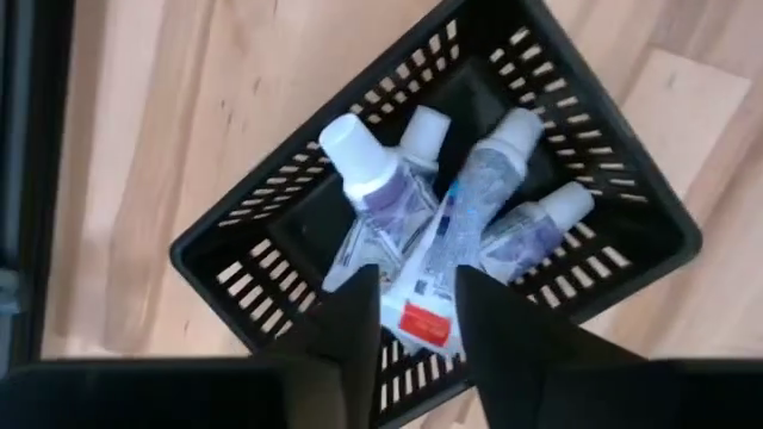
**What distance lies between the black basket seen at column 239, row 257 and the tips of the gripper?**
About 3.6 in.

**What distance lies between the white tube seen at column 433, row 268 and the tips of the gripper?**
About 1.8 in.

